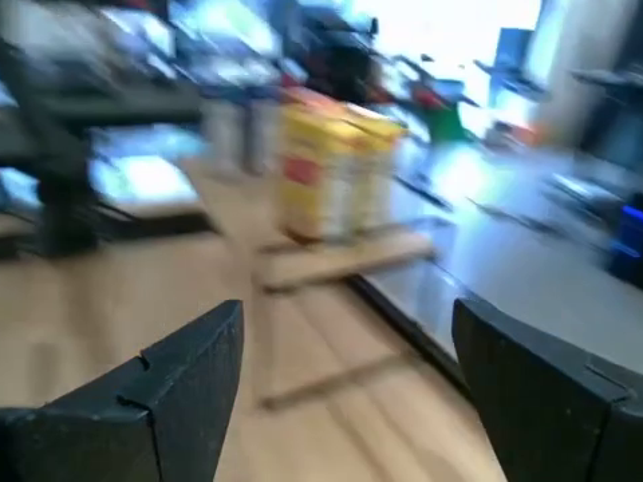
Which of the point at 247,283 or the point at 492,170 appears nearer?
the point at 247,283

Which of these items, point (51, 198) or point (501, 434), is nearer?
point (501, 434)

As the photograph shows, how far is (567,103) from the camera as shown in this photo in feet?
12.65

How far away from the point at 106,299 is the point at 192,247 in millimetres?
180

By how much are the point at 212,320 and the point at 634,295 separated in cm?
293.0

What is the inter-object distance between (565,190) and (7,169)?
3751 millimetres

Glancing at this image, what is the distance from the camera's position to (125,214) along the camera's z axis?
0.75 m

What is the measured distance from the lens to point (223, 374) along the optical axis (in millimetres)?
88

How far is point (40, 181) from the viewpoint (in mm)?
613

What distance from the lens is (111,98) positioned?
3.567 feet

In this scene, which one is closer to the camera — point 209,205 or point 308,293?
point 209,205

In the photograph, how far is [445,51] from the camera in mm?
3264

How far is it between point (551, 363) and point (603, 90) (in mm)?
4227

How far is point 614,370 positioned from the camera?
0.07 m

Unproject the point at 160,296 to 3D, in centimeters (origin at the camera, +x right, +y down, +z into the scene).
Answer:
(-22.3, 7.6, 59.4)

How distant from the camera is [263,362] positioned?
1.635ft

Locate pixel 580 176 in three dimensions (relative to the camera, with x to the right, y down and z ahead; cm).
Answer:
(224.2, -56.4, 379.7)

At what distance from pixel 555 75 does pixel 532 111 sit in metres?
0.34

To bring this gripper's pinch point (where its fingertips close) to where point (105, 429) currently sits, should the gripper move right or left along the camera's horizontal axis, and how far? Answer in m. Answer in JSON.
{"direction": "left", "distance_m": 0.033}

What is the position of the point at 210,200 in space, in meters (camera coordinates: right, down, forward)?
(-0.136, -0.050, 0.529)

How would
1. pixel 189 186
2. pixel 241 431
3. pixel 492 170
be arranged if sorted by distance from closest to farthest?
pixel 241 431
pixel 189 186
pixel 492 170

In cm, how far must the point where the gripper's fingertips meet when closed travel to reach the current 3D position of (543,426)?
4.9

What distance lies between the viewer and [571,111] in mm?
3840

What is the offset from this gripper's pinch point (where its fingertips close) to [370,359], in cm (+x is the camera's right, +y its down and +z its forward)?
(4.9, 12.2, 40.7)

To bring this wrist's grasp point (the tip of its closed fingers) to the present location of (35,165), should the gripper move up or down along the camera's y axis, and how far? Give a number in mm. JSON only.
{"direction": "up", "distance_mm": 126}

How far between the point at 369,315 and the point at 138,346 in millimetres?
295

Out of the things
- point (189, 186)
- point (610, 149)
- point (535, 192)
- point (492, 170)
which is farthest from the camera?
point (492, 170)
